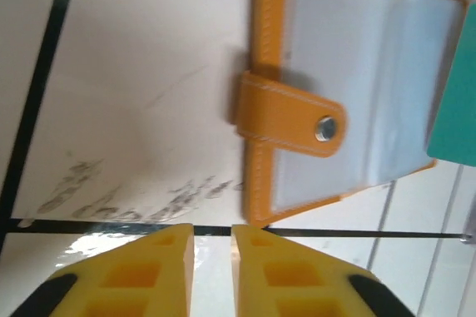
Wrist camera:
So if I just push forward from here, do I pass within 1 inch of the holder at (343, 76)? Answer yes or no.
no

Is the card at (453, 109) within a radius of 10 inches around the gripper fingertips? Answer yes or no.
yes

how much further does the gripper need to advance to be level with the holder at (343, 76)
2.6 inches

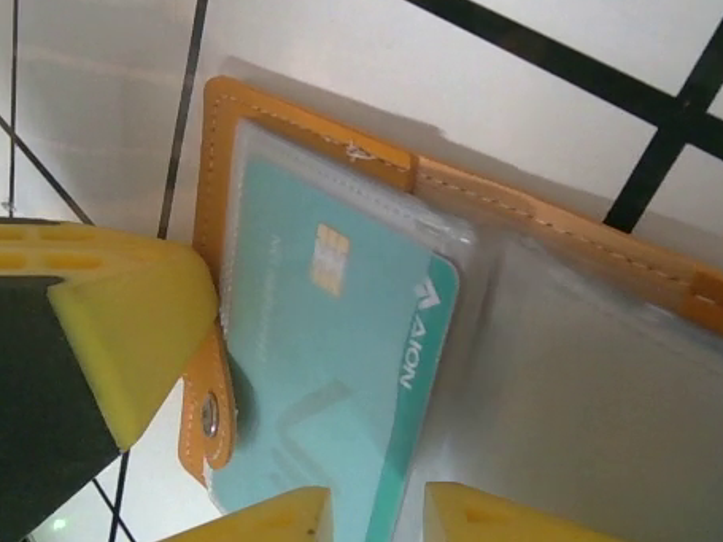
how much further does the gripper need to advance to be level with the teal credit card at (334, 374)
1.0 inches

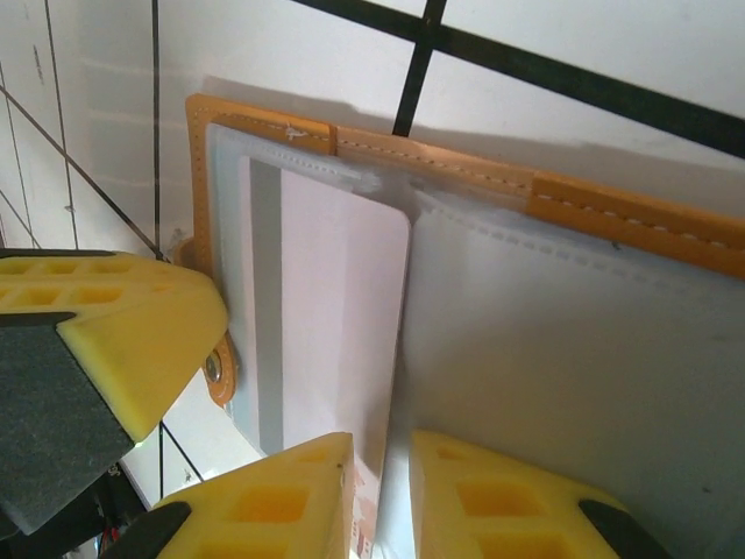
how much further does the gripper need to advance to be level with the white card at (338, 313)
0.6 inches

